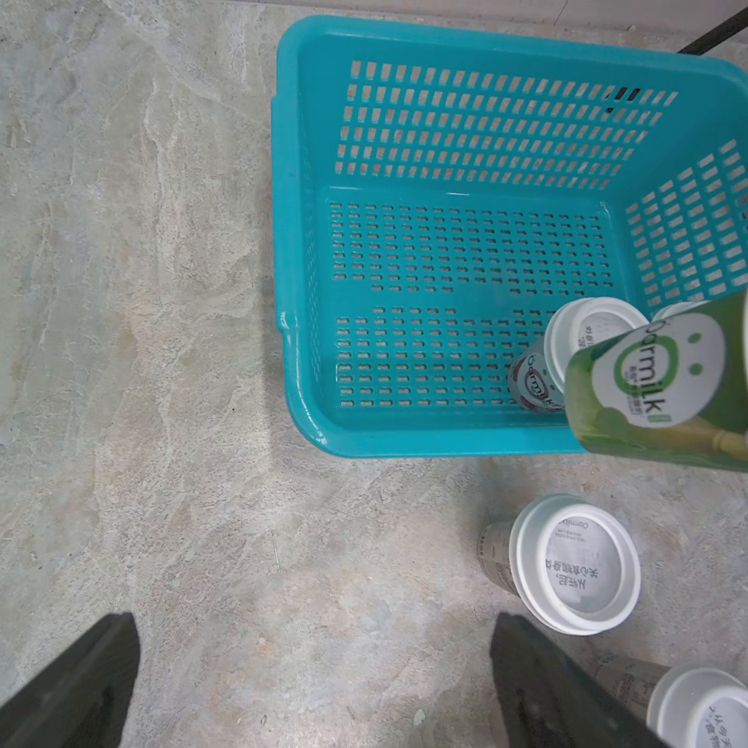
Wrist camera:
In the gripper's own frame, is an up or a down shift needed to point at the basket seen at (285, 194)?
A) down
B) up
B

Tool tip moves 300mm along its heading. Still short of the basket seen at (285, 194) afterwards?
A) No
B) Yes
A

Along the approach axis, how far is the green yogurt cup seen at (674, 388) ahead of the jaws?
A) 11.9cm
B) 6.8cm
B

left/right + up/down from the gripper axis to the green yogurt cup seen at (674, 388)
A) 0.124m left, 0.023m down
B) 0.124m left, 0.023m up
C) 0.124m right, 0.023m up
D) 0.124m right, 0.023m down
C

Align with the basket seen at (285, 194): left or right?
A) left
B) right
A

